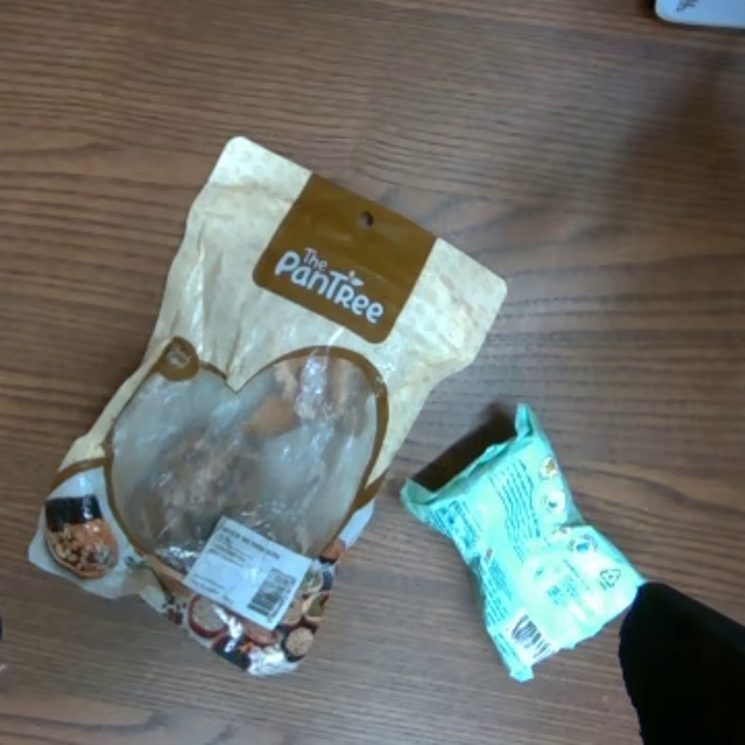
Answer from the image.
**How long is the packet at [330, 309], as best you can tell?**
21.7 centimeters

**Looking at this photo, what's the depth of the packet at [330, 309]?**
30.7 centimeters

**How wide must the gripper open to fit around the packet at [330, 309]?**
12.9 centimeters

